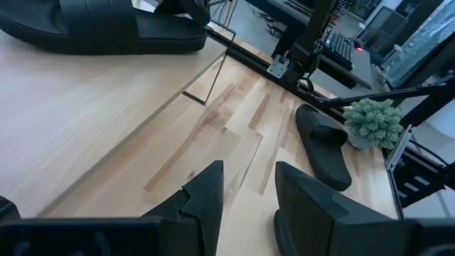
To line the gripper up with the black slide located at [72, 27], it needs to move 14.8 centimeters to the left.
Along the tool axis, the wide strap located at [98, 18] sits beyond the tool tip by 13.4 centimeters.
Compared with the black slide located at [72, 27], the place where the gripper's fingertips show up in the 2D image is lower.
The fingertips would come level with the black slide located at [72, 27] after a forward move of 12.1 centimeters.
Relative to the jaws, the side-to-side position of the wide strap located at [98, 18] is 13.0 centimeters to the left.
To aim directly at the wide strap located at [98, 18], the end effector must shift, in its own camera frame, up.
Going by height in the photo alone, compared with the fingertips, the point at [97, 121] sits higher.
